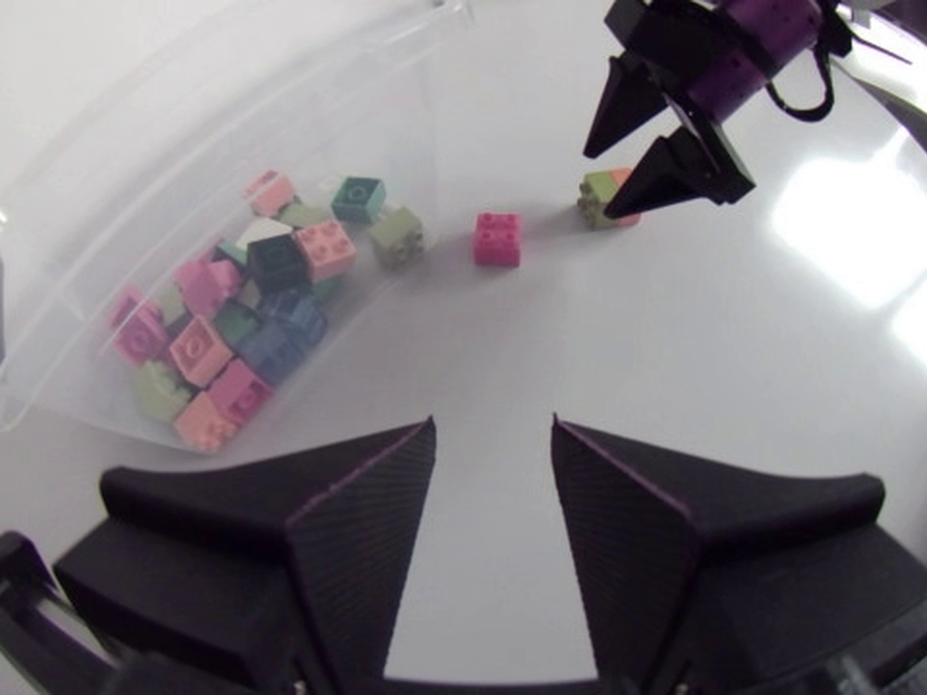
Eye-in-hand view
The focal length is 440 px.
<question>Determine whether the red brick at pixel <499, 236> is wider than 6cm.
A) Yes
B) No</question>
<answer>B</answer>
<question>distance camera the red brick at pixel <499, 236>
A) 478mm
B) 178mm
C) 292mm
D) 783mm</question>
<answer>C</answer>
